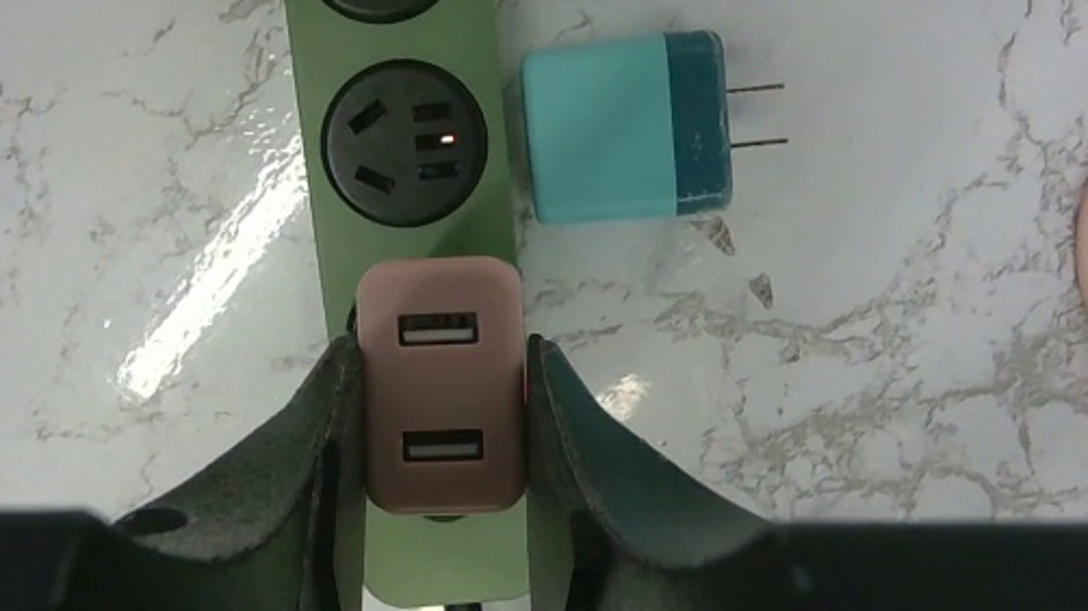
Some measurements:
If the green power strip tows the teal charger behind it, which way is the pair heading in the image, right or left?
left
If someone named the wrong side of the teal charger for the green power strip from the camera's view, which side would the error say: left or right?
right
